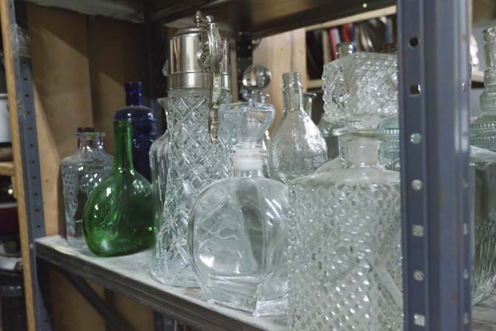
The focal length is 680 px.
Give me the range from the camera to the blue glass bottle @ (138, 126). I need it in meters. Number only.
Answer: 0.942
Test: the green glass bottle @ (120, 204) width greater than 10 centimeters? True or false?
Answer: false
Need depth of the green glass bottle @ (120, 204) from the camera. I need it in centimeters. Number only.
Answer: 86.4
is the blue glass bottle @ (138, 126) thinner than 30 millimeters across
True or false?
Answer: false
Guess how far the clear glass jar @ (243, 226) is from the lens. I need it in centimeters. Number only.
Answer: 68.3
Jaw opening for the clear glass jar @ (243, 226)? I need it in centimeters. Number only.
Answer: 9.4
